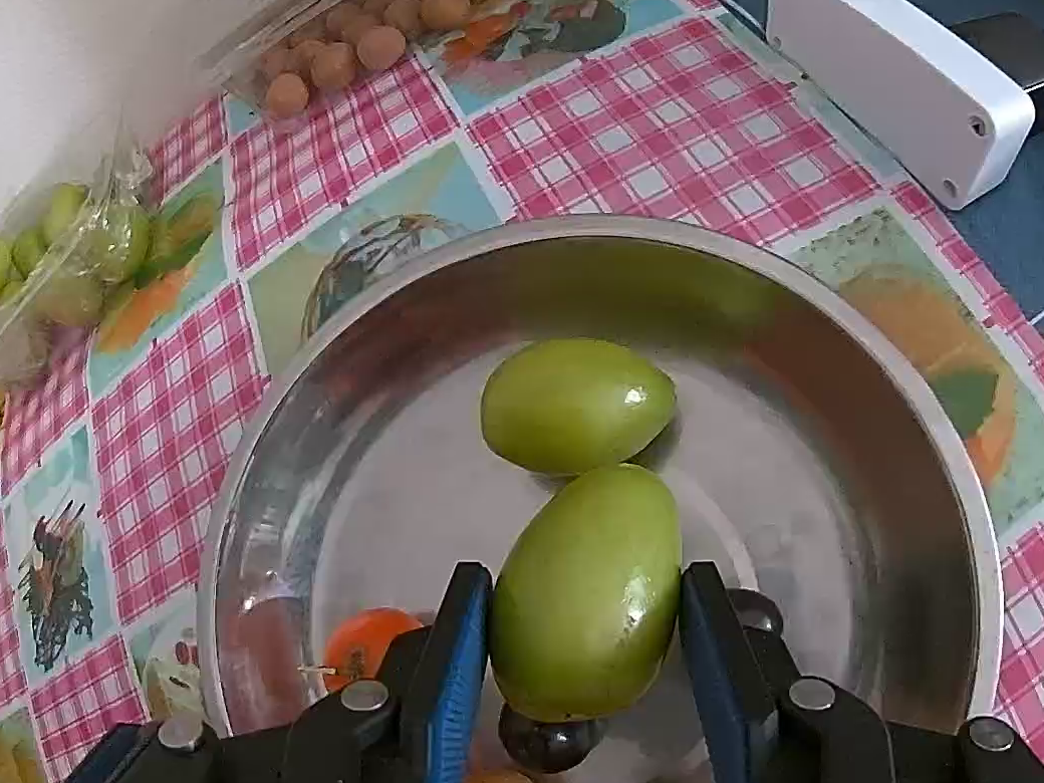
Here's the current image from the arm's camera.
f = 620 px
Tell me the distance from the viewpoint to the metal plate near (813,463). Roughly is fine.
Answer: Maybe 17 centimetres.
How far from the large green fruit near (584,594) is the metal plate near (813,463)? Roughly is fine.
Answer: approx 10 centimetres
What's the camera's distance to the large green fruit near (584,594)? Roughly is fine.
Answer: I'd say 11 centimetres.
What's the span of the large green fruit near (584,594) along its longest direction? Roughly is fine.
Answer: It's 5 centimetres long.
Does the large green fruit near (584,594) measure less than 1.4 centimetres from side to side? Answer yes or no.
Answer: no
